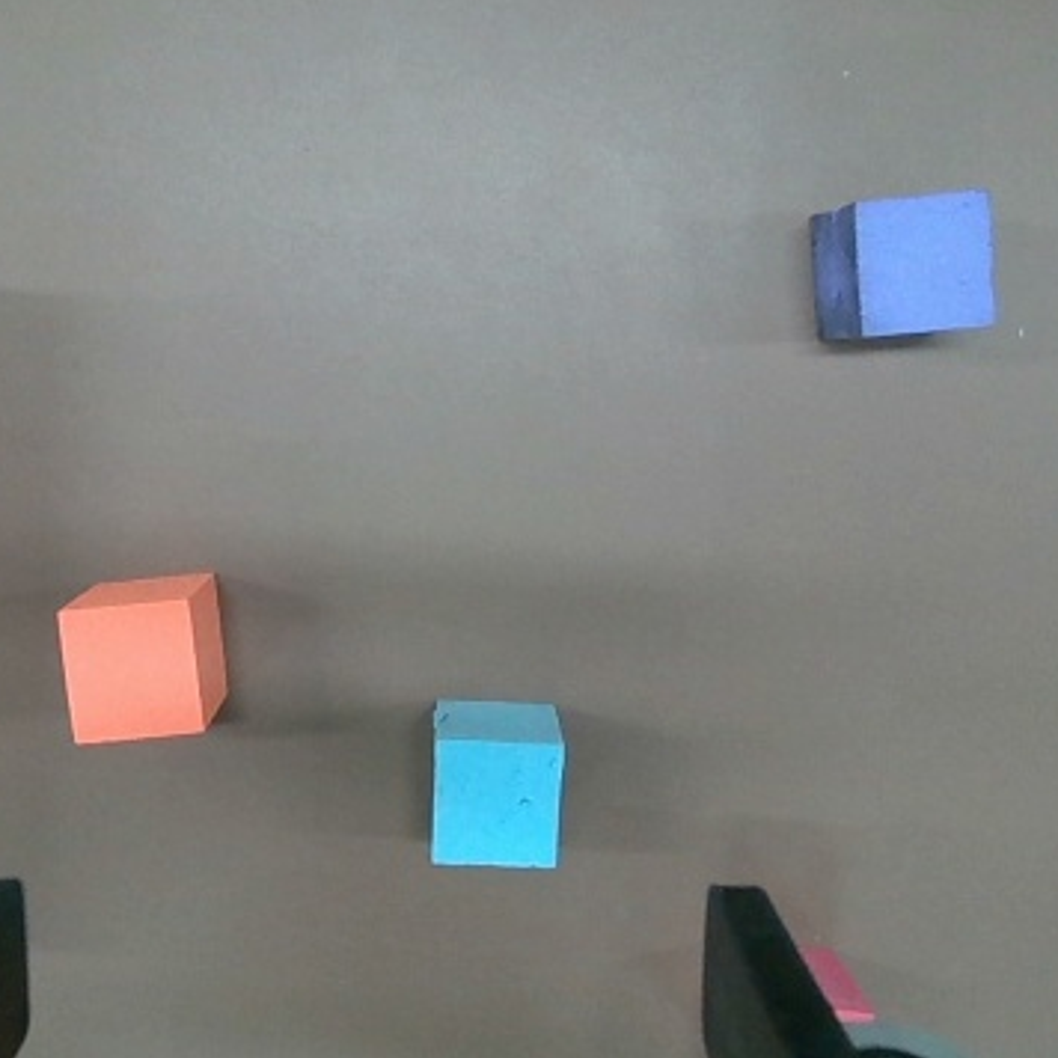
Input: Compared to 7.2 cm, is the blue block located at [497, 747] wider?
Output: No
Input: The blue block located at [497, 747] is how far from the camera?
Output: ~51.9 cm
